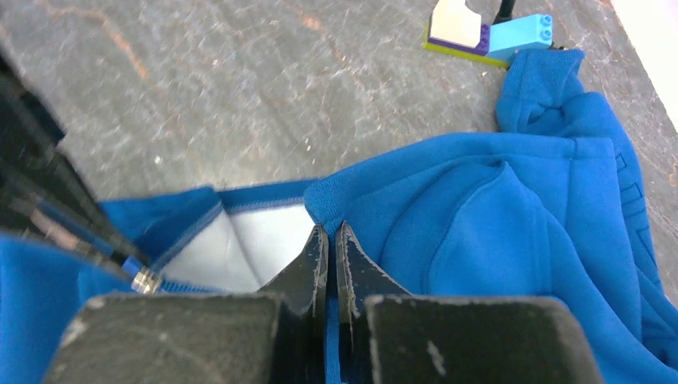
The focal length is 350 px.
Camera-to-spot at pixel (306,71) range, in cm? 33.7 cm
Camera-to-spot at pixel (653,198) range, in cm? 36.5 cm
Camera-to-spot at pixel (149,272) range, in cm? 17.5 cm
